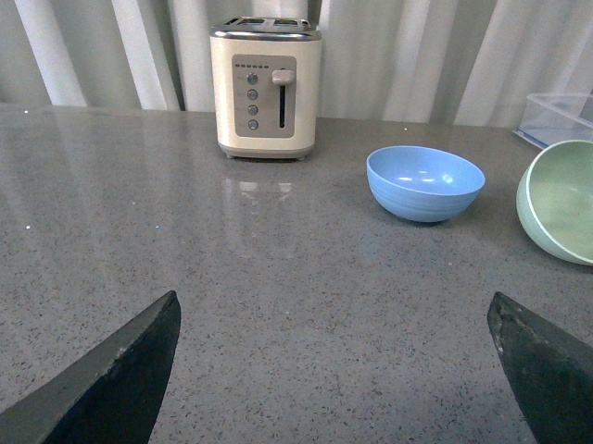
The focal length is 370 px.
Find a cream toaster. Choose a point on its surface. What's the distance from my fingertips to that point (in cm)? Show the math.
Where the fingertips would meet: at (328, 305), depth ≈ 10.2 cm
Cream toaster: at (266, 59), depth ≈ 47.4 cm
Forward = object depth - fingertip depth = 47.4 - 10.2 = 37.2 cm
Right of the fingertips ≈ -4.7 cm
Down from the fingertips ≈ -23.8 cm
Straight-line distance = √(forward² + right² + down²) = √(37.2² + (-4.7)² + (-23.8)²) = 44.4 cm
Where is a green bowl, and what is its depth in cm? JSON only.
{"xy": [554, 193], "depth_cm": 44.2}
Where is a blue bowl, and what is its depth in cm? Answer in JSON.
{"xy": [419, 194], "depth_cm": 37.9}
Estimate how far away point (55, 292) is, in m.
0.316
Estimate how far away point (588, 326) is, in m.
0.308
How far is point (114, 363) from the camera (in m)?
0.071
